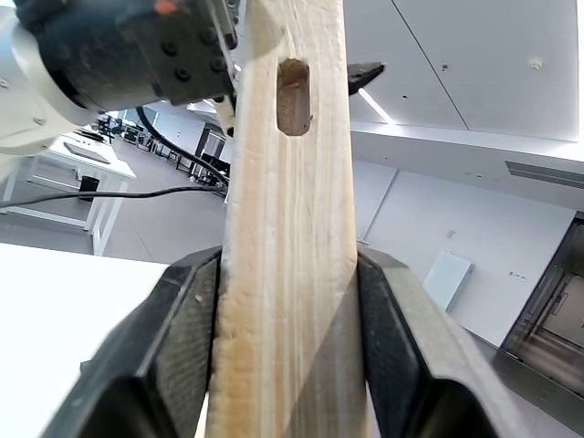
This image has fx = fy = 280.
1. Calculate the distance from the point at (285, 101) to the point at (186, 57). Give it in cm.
Best guess: 4.5 cm.
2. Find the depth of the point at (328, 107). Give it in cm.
9.7 cm from the camera.
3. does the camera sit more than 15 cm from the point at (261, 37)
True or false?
False
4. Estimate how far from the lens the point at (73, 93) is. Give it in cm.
It's 13.1 cm away.
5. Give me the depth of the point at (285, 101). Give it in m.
Somewhere near 0.105 m.
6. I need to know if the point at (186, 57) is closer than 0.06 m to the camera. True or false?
False
